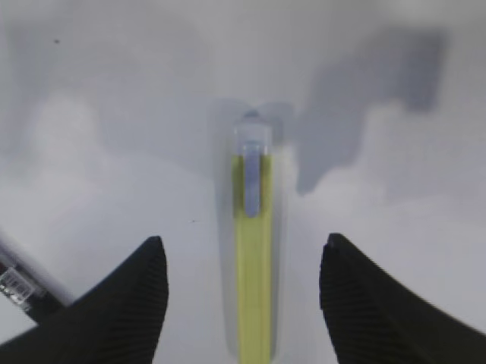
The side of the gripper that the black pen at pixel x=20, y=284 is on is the left.
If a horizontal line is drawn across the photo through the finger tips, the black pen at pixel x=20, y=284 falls below it.
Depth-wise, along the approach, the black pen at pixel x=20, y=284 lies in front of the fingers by 1.4 inches.
